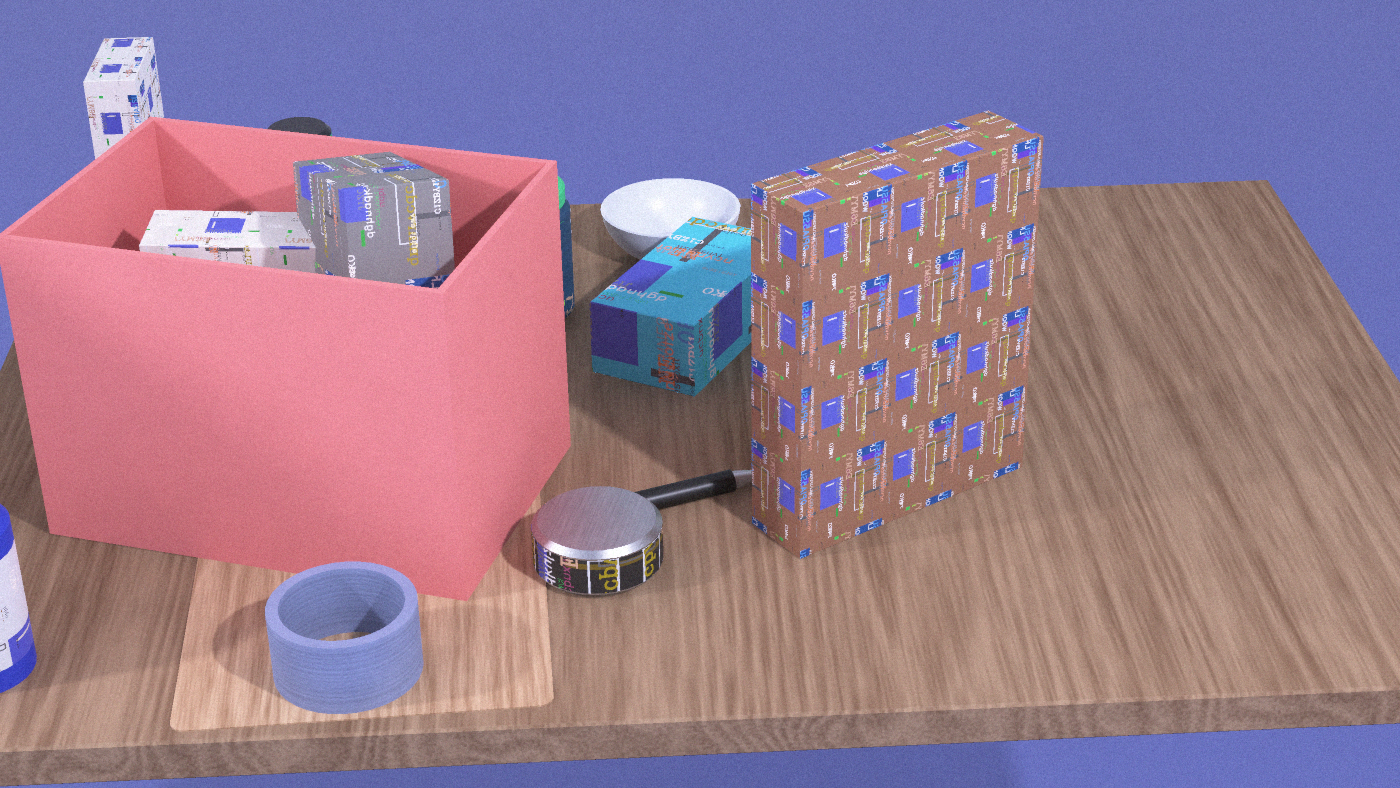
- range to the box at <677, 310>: 1.67 metres
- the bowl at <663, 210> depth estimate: 1.92 metres
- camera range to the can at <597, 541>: 1.45 metres
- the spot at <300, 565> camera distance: 1.48 metres
